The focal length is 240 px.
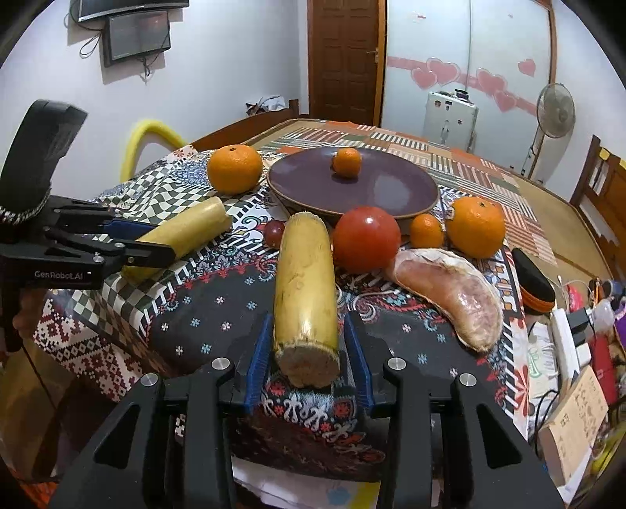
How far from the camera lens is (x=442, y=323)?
0.476 ft

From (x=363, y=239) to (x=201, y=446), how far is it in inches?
5.51

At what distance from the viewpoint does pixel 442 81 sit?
1306mm

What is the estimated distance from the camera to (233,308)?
0.513 ft

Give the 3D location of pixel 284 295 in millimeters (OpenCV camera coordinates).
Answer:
(-11, 18, 123)

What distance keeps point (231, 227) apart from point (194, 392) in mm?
182

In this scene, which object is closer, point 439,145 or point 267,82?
point 439,145

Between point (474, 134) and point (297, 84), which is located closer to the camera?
point (474, 134)

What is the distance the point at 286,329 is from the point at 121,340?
8.98 inches

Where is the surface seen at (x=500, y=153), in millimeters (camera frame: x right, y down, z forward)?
(1649, -901, 1407)

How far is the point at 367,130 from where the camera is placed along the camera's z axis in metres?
1.11

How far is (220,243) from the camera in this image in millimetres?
206

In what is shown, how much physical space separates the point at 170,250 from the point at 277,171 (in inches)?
6.33

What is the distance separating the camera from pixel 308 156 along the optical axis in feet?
1.02

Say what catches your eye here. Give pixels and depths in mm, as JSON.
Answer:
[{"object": "red grape", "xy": [274, 231], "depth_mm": 197}, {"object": "pomelo segment", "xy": [450, 293], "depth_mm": 148}, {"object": "tomato", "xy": [366, 239], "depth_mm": 152}]

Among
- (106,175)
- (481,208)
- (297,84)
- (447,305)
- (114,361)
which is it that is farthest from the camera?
(297,84)

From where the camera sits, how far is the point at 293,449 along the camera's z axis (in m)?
0.13

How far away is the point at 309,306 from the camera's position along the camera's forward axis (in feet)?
0.37
